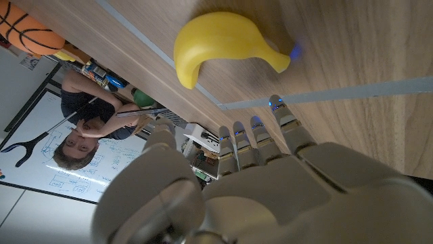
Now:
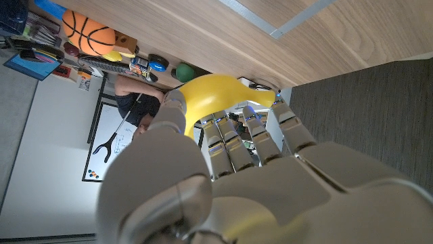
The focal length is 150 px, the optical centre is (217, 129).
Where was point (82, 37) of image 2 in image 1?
[13, 31]
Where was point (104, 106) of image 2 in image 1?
[48, 93]
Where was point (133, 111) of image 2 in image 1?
[81, 112]
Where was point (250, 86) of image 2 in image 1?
[203, 134]
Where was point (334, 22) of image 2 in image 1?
[266, 118]
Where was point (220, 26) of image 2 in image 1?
[173, 81]
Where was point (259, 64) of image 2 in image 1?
[211, 120]
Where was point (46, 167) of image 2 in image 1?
out of view
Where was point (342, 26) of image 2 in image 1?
[273, 124]
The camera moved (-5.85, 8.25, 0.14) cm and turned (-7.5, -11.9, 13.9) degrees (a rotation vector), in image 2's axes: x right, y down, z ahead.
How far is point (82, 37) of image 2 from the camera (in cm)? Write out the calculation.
Same point in image 1: (13, 31)
Lens distortion: small, but non-square pixels can throw off triangulation
Estimated depth ≈ 39.9 cm
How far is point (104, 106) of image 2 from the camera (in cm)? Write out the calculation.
Same point in image 1: (48, 93)
Lens distortion: small
With the camera's turn undone = (48, 93) rotated by (7.5, 11.9, -13.9) degrees = (98, 112)
Shift in x = 98 - 104 = -6 px, too small to triangulate
Estimated depth ≈ 160.9 cm
